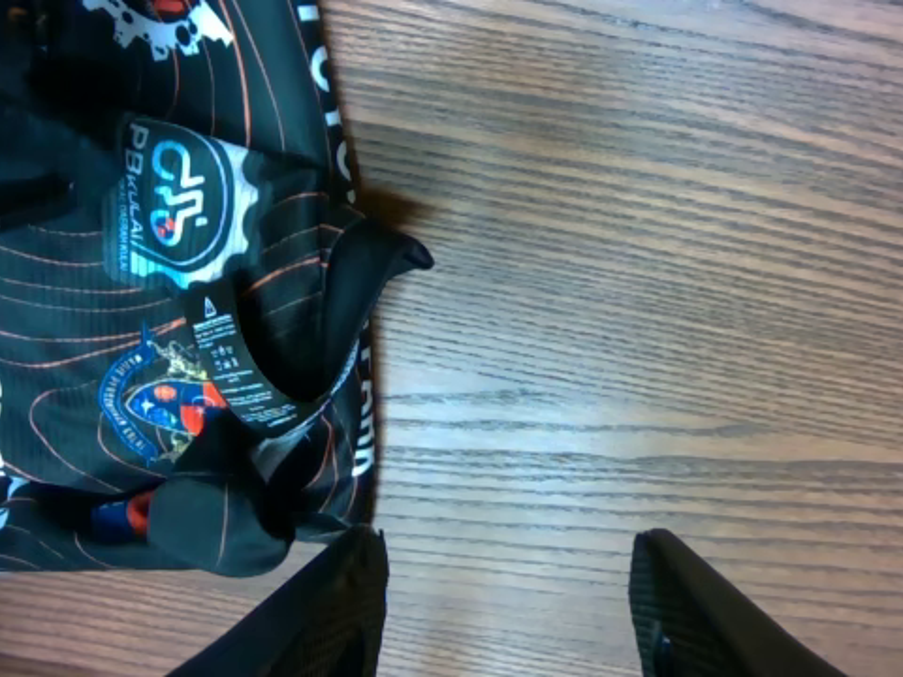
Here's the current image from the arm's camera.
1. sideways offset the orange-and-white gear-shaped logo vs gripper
The left/right displacement of the orange-and-white gear-shaped logo relative to the tool tip is 9.0 centimetres to the left.
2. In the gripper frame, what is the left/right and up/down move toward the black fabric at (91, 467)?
Aligning the claw with the black fabric at (91, 467) in the gripper's frame takes 13.6 centimetres to the left and 5.0 centimetres down.
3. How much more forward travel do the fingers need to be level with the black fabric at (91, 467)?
The approach-axis offset between the TCP and the black fabric at (91, 467) is 8.9 centimetres.
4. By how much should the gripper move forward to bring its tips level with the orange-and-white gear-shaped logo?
The axial distance from the jaws to the orange-and-white gear-shaped logo is 10.1 centimetres.
